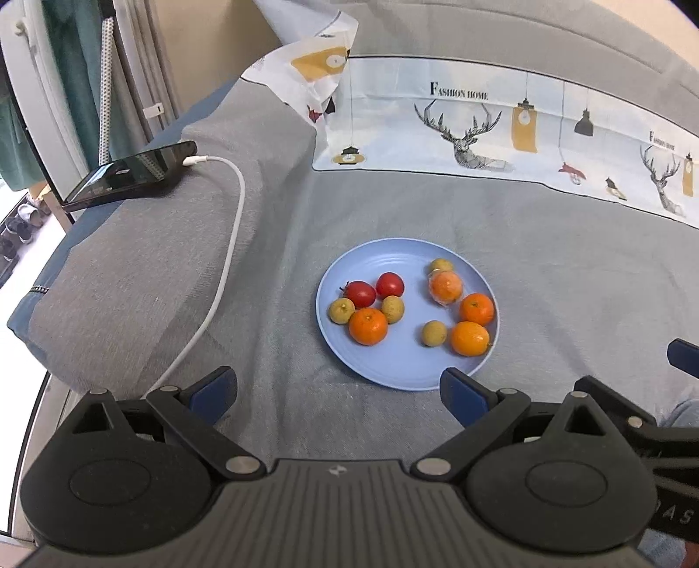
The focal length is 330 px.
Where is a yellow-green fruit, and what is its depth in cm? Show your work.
Position in the image: (392, 306)
Opposite edges: (386, 296), (399, 319)
Size in pixels = √((399 - 386)² + (319 - 296)²) = 26 px
Real size ≈ 2.7 cm
Distance = focal length · real size / size in pixels = 330 · 2.7 / 26 = 34.3 cm
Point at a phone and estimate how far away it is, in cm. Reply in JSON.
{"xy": [147, 174], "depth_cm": 24.3}
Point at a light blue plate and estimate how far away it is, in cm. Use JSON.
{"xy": [399, 361], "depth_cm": 31.5}
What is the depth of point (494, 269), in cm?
39.5
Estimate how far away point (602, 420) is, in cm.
6.6
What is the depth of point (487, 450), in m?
0.065
